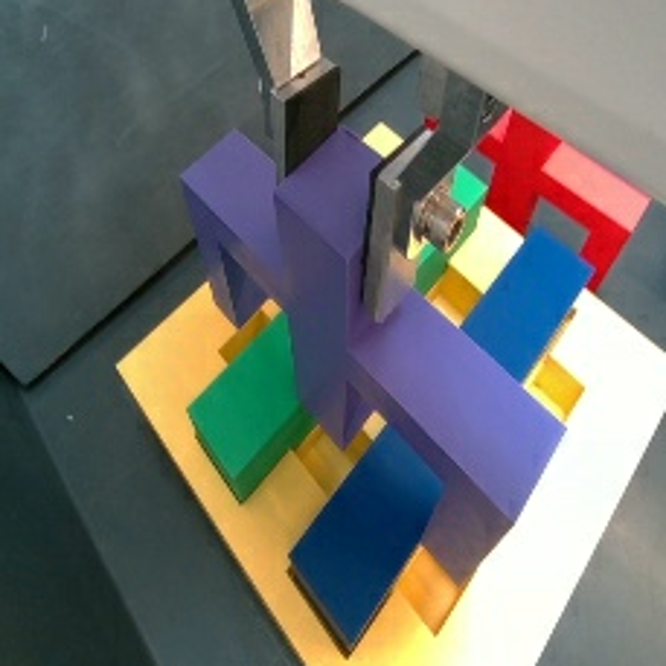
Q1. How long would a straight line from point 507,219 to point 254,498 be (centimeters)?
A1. Roughly 24.5 cm

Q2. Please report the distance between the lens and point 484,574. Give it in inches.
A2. Roughly 8.4 in

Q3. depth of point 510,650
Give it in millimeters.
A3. Roughly 201 mm

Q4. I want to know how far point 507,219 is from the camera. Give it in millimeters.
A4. Roughly 348 mm

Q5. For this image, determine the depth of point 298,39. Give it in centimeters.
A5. Roughly 12.7 cm

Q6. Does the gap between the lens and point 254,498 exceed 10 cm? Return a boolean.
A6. True

